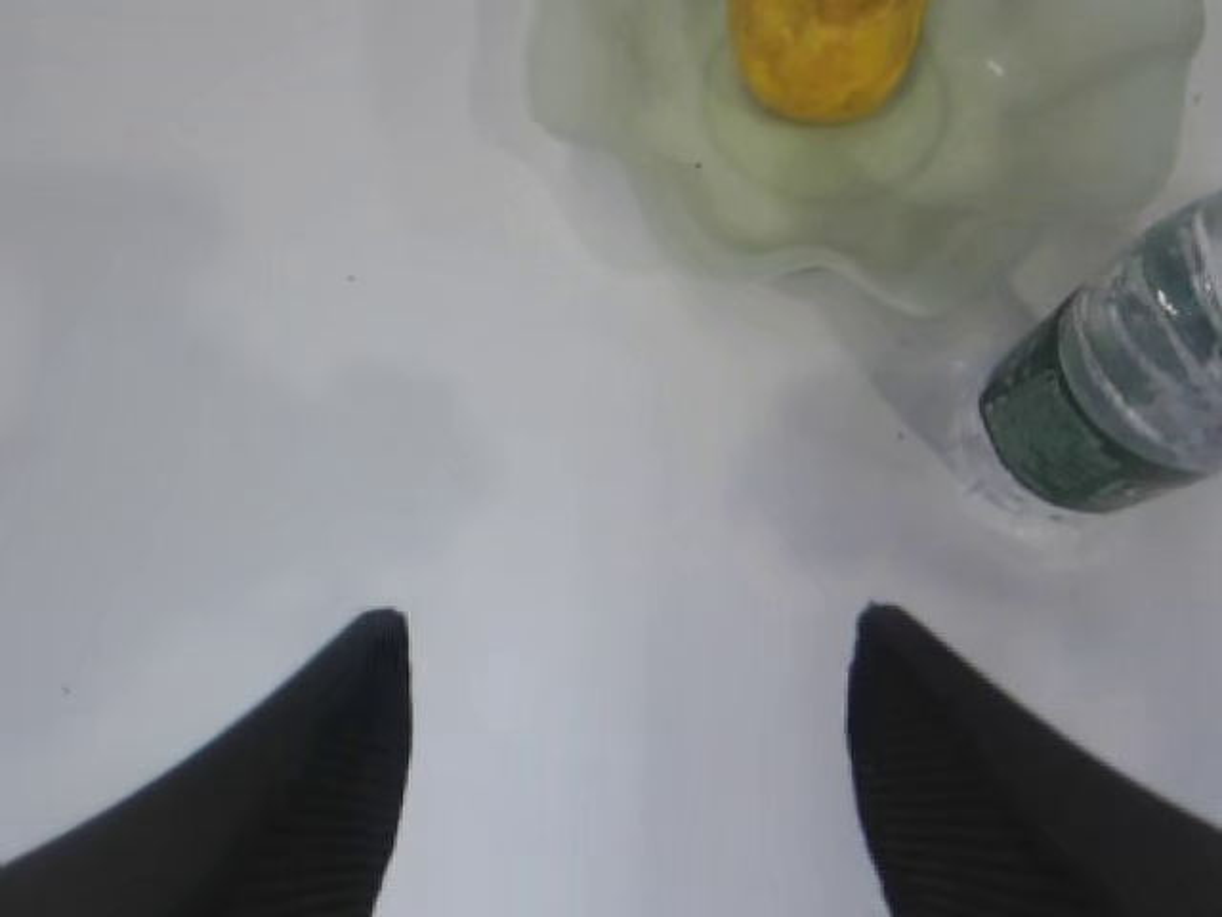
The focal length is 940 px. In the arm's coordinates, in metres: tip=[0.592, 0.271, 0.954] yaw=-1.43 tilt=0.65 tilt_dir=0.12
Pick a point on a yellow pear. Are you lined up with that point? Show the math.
Yellow pear: pixel (825, 62)
Going straight down, the gripper lands at: (608, 691)
Gap right in the image ≈ 0.068 m
Gap up in the image ≈ 0.197 m
Image right, in the arm's axes = (cos(yaw), sin(yaw)) = (cos(-1.43), sin(-1.43)) = (0.140, -0.990)
Image up, in the arm's axes = (-sin(yaw), cos(yaw)) = (0.990, 0.140)
Move = gap right * image right + gap up * image up = 0.068 * (0.140, -0.990) + 0.197 * (0.990, 0.140) = (0.205, -0.040) m
Goal = tip + move = (0.592, 0.271) + (0.205, -0.040) = (0.797, 0.231) m
Length of the move = sqrt(0.205^2 + (-0.040)^2) = 0.209 m
Lined up (within 0.02 m)? 0.209 >= 0.02, so no
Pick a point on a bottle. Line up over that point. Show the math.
Bottle: pixel (1100, 411)
Going straight down, the gripper lands at: (608, 691)
Gap right in the image ≈ 0.119 m
Gap up in the image ≈ 0.066 m
Image right, in the arm's axes = (cos(yaw), sin(yaw)) = (cos(-1.43), sin(-1.43)) = (0.140, -0.990)
Image up, in the arm's axes = (-sin(yaw), cos(yaw)) = (0.990, 0.140)
Move = gap right * image right + gap up * image up = 0.119 * (0.140, -0.990) + 0.066 * (0.990, 0.140) = (0.082, -0.109) m
Goal = tip + move = (0.592, 0.271) + (0.082, -0.109) = (0.674, 0.162) m
Length of the move = sqrt(0.082^2 + (-0.109)^2) = 0.136 m
Already lined up (within 0.02 m)? 0.136 >= 0.02, so no
